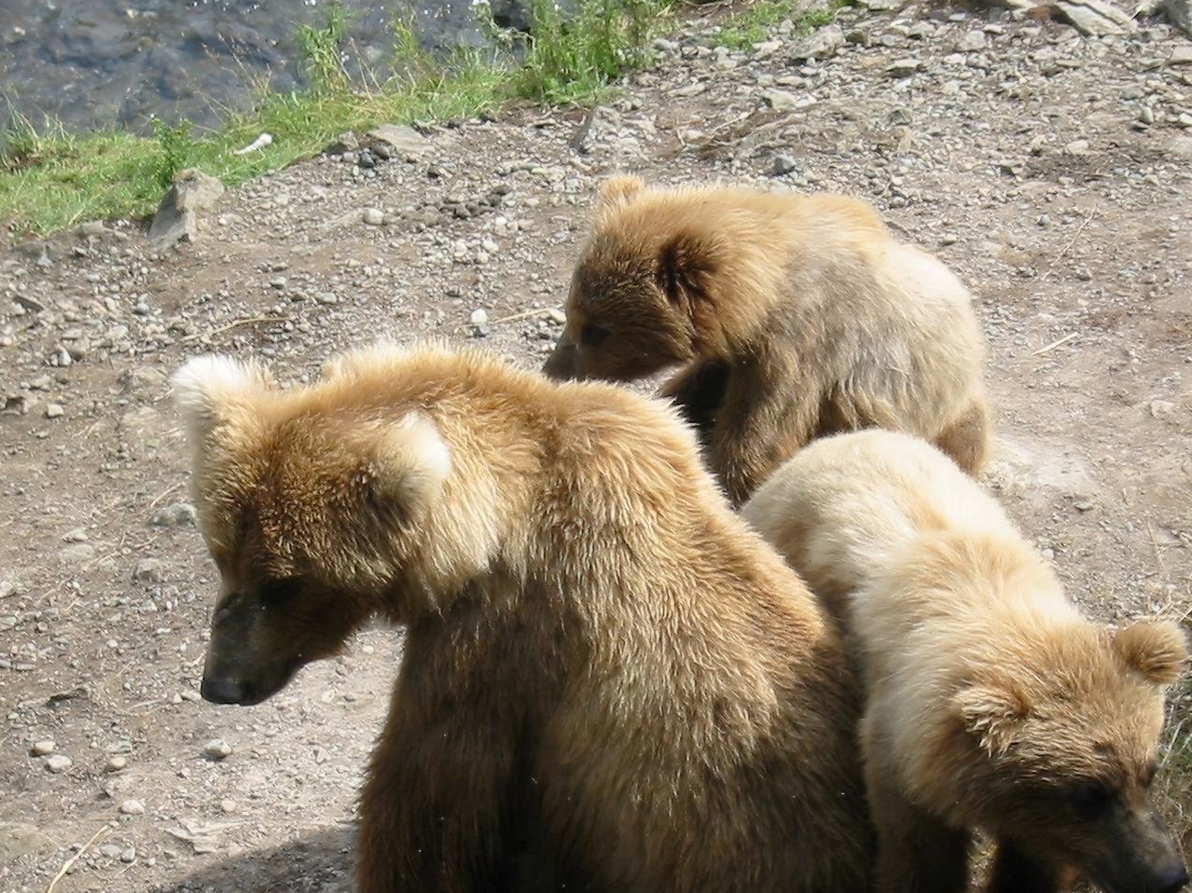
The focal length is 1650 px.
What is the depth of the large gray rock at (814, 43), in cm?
1060.2
